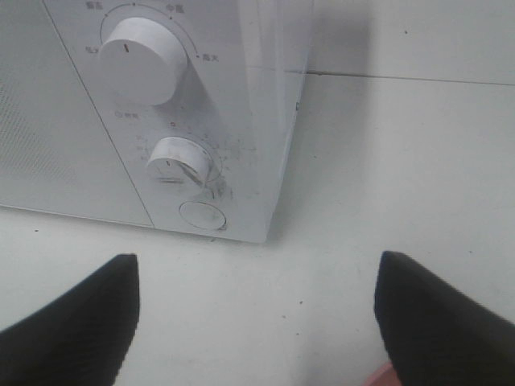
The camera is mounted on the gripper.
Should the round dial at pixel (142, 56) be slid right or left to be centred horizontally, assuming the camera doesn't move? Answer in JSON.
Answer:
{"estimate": "right"}
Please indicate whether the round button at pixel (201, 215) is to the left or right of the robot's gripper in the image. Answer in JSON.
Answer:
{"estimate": "left"}
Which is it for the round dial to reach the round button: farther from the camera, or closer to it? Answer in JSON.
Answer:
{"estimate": "farther"}
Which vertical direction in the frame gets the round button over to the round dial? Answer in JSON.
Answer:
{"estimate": "up"}
